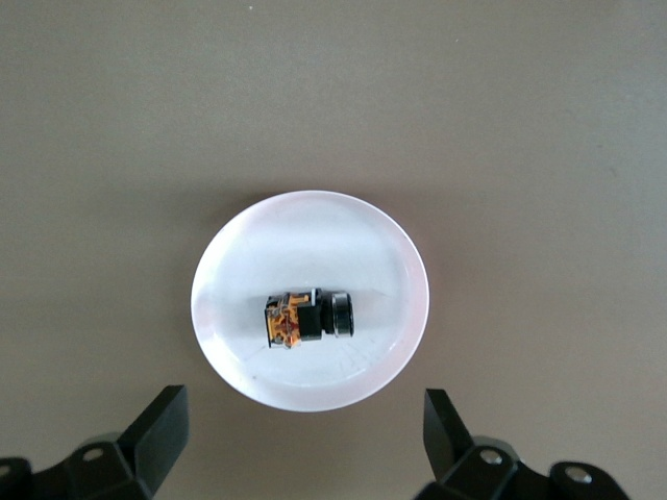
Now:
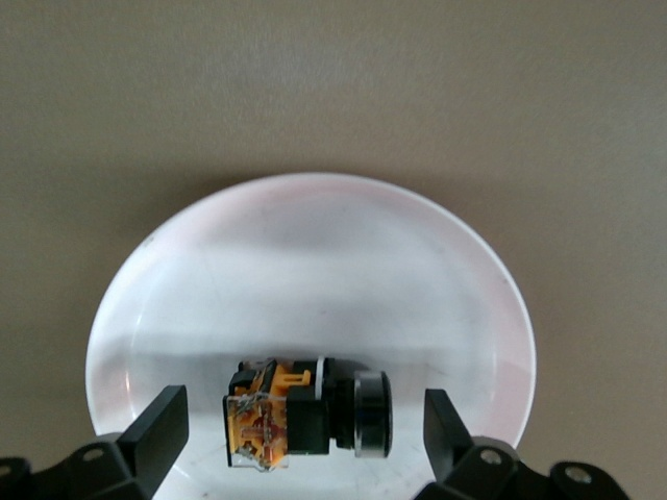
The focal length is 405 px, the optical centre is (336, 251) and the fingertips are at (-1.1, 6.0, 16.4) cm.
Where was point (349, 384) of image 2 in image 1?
[329, 300]
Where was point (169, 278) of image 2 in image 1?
[227, 253]
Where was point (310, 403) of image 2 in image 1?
[310, 307]
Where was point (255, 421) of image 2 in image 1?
[282, 321]
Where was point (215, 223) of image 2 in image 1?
[251, 221]
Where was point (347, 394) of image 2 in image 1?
[328, 304]
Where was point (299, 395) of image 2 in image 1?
[303, 305]
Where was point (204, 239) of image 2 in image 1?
[246, 230]
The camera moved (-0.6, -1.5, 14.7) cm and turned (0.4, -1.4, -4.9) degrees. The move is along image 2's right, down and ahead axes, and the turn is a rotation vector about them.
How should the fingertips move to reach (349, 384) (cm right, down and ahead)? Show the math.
In image 1: (329, 300)
Lens distortion: small
With the camera's turn undone = (329, 300) rotated by (-0.4, 1.4, 4.9) degrees = (335, 303)
Parallax in y = 303 - 384 = -81 px
Pixels from centre = 303 - 251 = 52 px
Depth = (focal length * move down - pixels from centre * move ahead) / parallax = (405 * (-1.5) - 52 * 14.7) / (-81) = (-607.5 - 764.4) / (-81) = -1371.9 / (-81) = 16.9 cm
Right of the camera = (x - centre x) * depth / focal length = (349 - 336) * 16.9 / 405 = 0.5 cm
Down from the camera = (y - centre y) * depth / focal length = (384 - 251) * 16.9 / 405 = 5.5 cm
Offset = (right, down, depth) - fingertips = (0.5, 5.5, 16.9) - (-1.1, 6.0, 16.4) = (1.6, -0.5, 0.5) cm
Would the fingertips close on that exact spot? maybe
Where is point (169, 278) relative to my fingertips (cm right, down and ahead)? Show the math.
In image 1: (227, 253)
Lens distortion: small
With the camera's turn undone = (227, 253) rotated by (-0.4, 1.4, 4.9) degrees = (238, 247)
Parallax in x = 238 - 169 = 69 px
Pixels from centre = 238 - 336 = -98 px
Depth = (focal length * move right - pixels from centre * move ahead) / parallax = (405 * (-0.6) - (-98) * 14.7) / 69 = (-243 - (-1440.6)) / 69 = 1197.6 / 69 = 17.4 cm
Right of the camera = (x - centre x) * depth / focal length = (169 - 336) * 17.4 / 405 = -7.2 cm
Down from the camera = (y - centre y) * depth / focal length = (278 - 251) * 17.4 / 405 = 1.2 cm
Offset = (right, down, depth) - fingertips = (-7.2, 1.2, 17.4) - (-1.1, 6.0, 16.4) = (-6.1, -4.8, 1.0) cm
Would the fingertips close on that exact spot? no
